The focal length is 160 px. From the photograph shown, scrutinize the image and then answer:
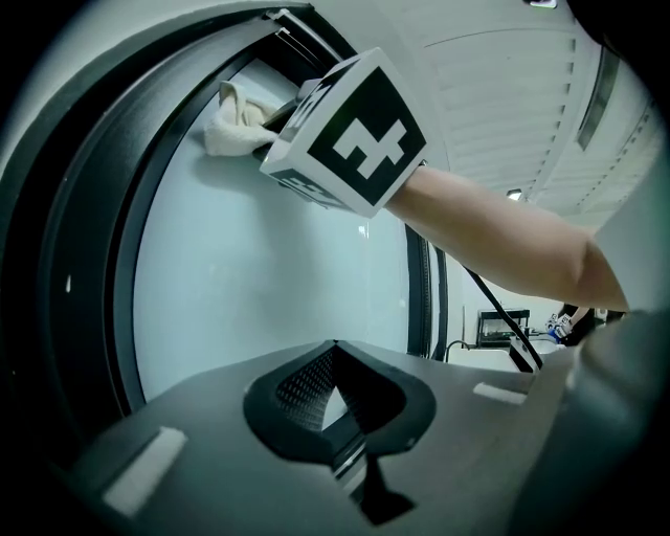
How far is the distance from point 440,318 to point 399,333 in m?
2.030

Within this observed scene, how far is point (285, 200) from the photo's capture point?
22.5 centimetres

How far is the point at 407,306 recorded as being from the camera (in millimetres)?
643

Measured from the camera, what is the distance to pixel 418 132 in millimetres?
64

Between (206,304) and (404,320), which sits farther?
(404,320)

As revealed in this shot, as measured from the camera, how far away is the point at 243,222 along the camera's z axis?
0.575 ft

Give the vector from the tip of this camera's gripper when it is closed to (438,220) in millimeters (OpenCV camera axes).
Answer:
(82, -93, 11)

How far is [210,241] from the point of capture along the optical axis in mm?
145

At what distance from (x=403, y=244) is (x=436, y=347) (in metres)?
2.013

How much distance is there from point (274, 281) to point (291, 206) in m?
0.117

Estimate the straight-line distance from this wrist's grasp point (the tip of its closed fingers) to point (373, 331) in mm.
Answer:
319

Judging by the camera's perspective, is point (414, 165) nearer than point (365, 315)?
Yes

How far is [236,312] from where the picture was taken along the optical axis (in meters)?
0.159

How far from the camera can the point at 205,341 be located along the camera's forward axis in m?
0.129

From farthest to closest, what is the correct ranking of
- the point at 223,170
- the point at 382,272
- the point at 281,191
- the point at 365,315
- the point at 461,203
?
the point at 382,272 > the point at 365,315 > the point at 281,191 > the point at 223,170 > the point at 461,203

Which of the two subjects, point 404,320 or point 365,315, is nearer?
point 365,315

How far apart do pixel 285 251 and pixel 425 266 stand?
651 mm

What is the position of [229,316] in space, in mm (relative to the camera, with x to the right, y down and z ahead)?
(-117, 57, 153)

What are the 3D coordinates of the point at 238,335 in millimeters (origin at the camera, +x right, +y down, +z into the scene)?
(-111, 80, 156)

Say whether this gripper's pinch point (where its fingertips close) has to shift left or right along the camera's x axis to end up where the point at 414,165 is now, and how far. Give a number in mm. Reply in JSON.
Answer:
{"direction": "right", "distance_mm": 39}

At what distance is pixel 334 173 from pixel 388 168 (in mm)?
32

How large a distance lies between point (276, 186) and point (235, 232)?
0.098 m

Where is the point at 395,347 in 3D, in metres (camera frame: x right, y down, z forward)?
(0.215, 0.292, 0.509)

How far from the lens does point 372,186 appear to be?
0.263 feet

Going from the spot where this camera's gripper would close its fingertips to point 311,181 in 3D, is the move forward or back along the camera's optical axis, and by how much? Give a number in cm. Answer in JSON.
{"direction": "back", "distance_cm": 3.7}

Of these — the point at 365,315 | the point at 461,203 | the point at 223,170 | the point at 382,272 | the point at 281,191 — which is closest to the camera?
the point at 461,203

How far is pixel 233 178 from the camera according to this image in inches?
6.53
